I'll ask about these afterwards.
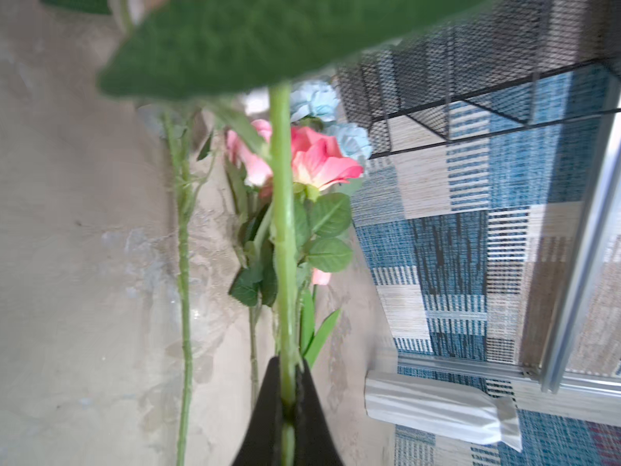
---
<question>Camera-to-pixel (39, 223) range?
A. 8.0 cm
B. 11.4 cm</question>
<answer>B. 11.4 cm</answer>
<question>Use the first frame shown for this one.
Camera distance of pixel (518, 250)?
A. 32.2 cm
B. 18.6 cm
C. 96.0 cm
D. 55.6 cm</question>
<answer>D. 55.6 cm</answer>
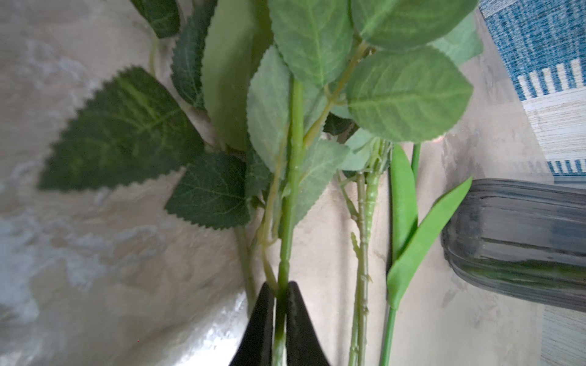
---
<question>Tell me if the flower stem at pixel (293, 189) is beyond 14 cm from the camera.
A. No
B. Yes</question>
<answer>A. No</answer>
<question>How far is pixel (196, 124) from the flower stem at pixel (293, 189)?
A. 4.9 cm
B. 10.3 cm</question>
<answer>A. 4.9 cm</answer>
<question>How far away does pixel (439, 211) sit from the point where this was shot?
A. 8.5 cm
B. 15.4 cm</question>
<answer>B. 15.4 cm</answer>
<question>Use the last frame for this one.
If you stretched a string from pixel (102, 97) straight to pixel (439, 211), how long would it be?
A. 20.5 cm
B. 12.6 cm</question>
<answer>A. 20.5 cm</answer>
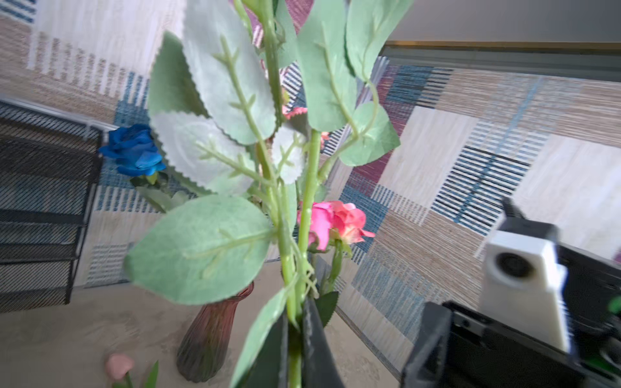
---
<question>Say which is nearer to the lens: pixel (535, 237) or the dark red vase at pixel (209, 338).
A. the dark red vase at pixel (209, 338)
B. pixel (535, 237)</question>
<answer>B. pixel (535, 237)</answer>
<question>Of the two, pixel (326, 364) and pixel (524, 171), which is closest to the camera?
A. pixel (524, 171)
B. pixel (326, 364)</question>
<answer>B. pixel (326, 364)</answer>
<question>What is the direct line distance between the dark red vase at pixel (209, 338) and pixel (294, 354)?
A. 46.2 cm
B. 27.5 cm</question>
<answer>A. 46.2 cm</answer>
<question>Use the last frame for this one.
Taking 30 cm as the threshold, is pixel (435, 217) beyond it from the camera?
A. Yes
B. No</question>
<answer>A. Yes</answer>
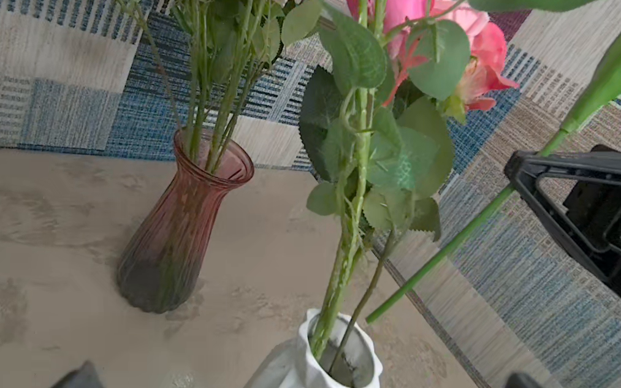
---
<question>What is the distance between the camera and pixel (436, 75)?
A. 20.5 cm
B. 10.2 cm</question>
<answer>A. 20.5 cm</answer>
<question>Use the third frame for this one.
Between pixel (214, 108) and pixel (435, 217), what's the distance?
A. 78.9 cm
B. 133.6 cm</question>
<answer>A. 78.9 cm</answer>
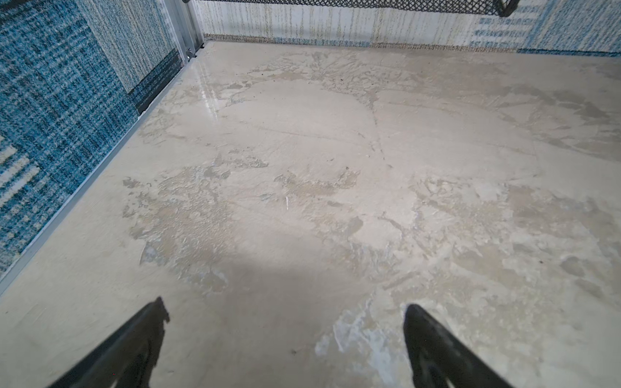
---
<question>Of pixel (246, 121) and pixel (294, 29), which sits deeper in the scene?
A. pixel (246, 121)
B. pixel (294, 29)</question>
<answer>B. pixel (294, 29)</answer>
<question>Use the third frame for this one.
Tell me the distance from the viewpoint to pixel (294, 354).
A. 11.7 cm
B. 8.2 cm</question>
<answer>B. 8.2 cm</answer>
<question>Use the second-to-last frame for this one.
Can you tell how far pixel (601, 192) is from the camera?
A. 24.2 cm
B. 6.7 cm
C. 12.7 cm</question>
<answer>A. 24.2 cm</answer>
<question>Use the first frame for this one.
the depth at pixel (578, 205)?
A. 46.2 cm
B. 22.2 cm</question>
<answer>A. 46.2 cm</answer>
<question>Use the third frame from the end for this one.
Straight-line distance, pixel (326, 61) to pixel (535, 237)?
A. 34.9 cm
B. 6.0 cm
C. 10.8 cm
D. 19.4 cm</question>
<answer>D. 19.4 cm</answer>
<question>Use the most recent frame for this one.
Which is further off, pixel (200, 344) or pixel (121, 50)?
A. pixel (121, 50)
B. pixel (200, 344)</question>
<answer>A. pixel (121, 50)</answer>
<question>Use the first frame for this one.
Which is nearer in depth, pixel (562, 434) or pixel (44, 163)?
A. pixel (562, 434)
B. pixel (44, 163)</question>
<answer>B. pixel (44, 163)</answer>
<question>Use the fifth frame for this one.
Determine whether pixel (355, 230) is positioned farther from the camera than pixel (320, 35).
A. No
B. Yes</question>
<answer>A. No</answer>
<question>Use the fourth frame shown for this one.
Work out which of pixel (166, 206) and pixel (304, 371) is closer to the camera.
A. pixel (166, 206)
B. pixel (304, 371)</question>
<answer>B. pixel (304, 371)</answer>
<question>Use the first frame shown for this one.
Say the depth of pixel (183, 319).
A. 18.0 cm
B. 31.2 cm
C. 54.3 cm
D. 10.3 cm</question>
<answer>A. 18.0 cm</answer>
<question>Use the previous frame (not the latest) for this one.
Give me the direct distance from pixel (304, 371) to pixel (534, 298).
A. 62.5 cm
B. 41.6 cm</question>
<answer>A. 62.5 cm</answer>
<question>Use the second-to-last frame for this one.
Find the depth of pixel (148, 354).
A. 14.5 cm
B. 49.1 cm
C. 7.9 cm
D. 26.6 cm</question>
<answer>B. 49.1 cm</answer>
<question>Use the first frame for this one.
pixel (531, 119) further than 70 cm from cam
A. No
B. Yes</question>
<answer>A. No</answer>
